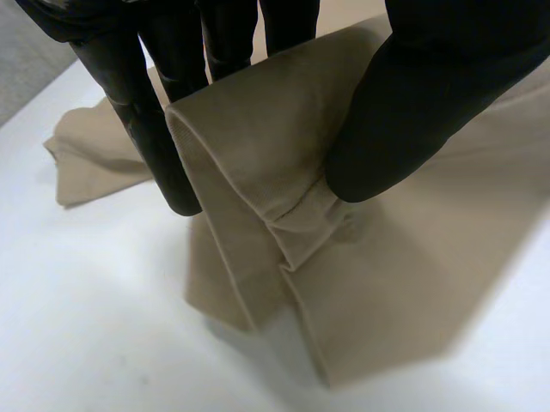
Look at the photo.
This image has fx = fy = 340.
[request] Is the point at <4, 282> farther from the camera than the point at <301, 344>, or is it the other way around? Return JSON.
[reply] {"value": "point at <4, 282>"}
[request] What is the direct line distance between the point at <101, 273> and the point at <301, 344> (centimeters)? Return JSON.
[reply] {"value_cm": 17.7}
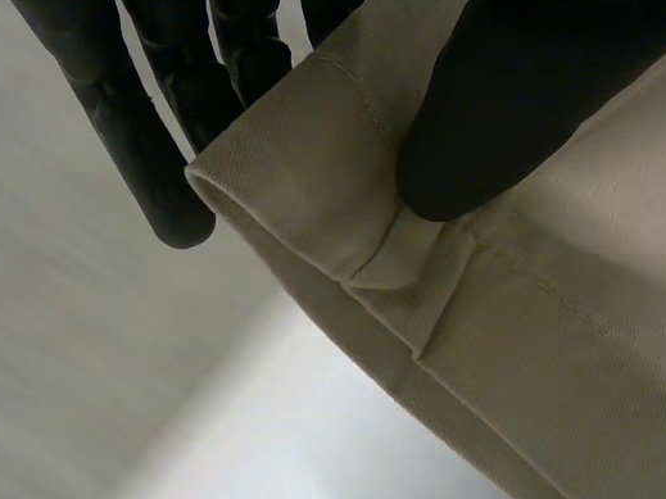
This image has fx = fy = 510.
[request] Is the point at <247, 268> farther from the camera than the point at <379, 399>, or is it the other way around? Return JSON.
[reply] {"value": "point at <247, 268>"}
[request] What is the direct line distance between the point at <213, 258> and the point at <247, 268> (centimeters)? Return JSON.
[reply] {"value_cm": 4.4}
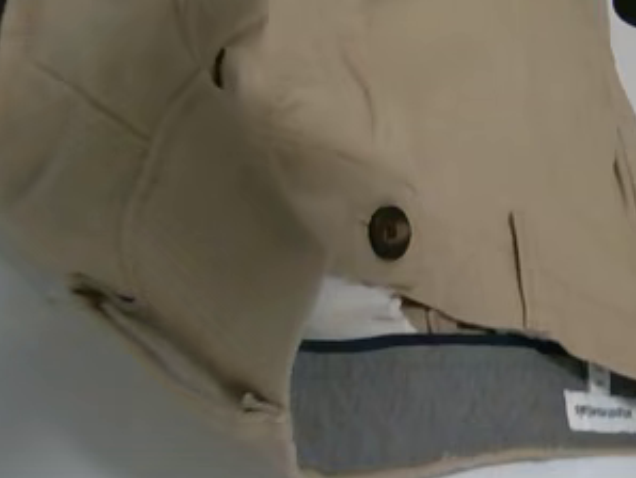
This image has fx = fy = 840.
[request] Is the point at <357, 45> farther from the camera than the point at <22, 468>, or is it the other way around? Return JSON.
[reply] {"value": "point at <357, 45>"}
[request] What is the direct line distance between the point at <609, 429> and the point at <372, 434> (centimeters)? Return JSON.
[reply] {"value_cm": 15.4}
